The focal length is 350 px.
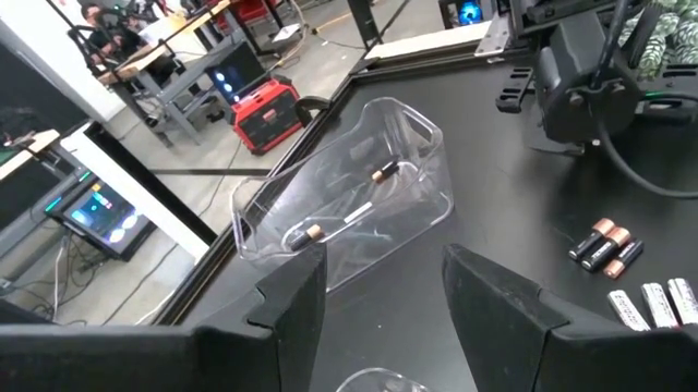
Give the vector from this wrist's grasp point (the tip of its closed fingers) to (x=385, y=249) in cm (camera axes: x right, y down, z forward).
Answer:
(3.0, 4.2, 31.5)

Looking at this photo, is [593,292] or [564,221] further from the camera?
[564,221]

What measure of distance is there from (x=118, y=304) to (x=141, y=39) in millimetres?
2270

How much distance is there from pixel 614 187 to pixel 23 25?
494.7cm

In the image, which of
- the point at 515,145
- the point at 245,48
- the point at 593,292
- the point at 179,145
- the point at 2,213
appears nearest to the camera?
the point at 593,292

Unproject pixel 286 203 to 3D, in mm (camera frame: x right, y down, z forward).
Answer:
(-96, 6, 519)

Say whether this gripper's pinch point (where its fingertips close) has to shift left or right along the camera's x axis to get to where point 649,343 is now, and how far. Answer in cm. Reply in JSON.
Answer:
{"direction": "right", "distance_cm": 2.4}

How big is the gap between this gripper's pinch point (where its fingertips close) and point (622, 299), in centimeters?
27.5

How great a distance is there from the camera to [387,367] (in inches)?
13.08

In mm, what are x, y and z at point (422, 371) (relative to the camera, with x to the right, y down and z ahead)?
(63, 155, 316)

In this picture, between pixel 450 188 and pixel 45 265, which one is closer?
pixel 450 188

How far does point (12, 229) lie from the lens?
7.029 feet

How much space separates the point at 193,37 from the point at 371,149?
3.445 meters

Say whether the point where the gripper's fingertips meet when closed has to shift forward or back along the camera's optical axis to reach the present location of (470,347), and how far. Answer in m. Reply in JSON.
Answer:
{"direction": "back", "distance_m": 0.025}

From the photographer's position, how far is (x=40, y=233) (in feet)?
8.046

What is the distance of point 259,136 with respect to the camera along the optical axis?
253.4 cm

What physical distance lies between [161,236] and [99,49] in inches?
75.42

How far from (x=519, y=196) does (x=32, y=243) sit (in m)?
3.143

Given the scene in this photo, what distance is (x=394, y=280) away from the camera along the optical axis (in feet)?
1.300

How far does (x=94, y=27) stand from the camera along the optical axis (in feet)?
9.713

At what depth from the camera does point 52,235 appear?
2503mm

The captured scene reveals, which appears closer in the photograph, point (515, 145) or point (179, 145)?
point (515, 145)

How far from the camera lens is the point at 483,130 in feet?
1.677

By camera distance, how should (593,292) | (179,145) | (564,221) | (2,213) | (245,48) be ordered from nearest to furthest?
(593,292) → (564,221) → (2,213) → (245,48) → (179,145)

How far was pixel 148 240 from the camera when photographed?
2450 mm

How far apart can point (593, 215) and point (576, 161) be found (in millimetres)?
81

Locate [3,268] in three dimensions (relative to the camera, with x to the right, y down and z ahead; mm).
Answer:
(-2286, 456, 2299)
